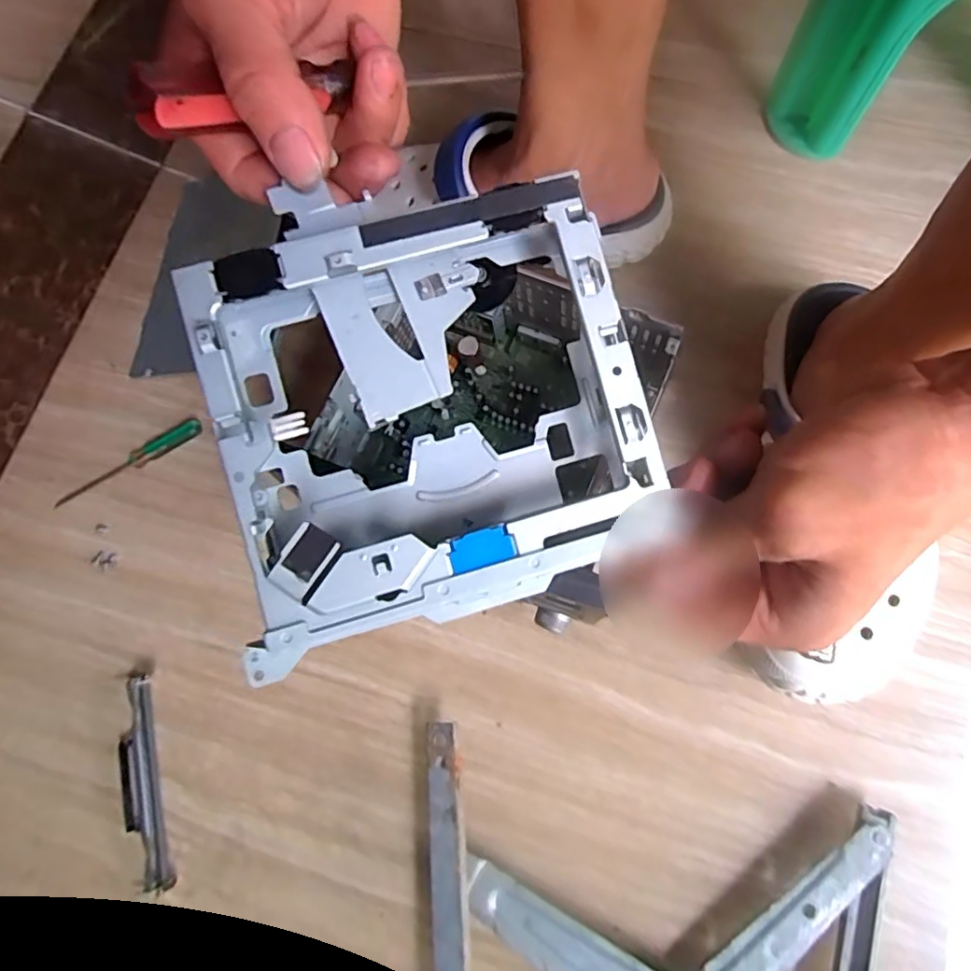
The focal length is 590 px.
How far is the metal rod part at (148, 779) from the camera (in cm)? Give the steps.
Edges: (130, 672), (156, 895)
Physical size parallel to the image plane ≈ 14.7 cm
Apparent size = √((156 − 130)² + (895 − 672)²) = 225 px
Depth = focal length × physical size / apparent size = 590 × 14.7 / 225 = 38.5 cm
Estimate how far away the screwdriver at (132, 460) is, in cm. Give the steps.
Edges: (55, 504), (201, 422)
Physical size parallel to the image plane ≈ 12.7 cm
Apparent size = √((201 − 55)² + (504 − 422)²) = 167 px
Depth = focal length × physical size / apparent size = 590 × 12.7 / 167 = 44.9 cm
